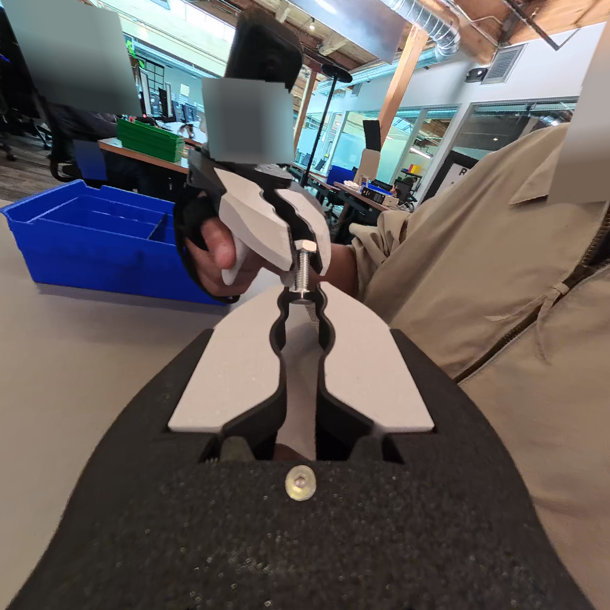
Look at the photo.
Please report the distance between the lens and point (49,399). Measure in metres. approx. 0.244 m
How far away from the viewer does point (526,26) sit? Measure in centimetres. approx. 315.2 cm
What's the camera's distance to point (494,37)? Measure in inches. approx. 133.3 in
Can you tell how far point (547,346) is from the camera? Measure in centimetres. approx. 24.4 cm
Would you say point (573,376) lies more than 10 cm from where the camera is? yes
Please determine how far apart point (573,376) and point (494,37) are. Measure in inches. approx. 209.1 in
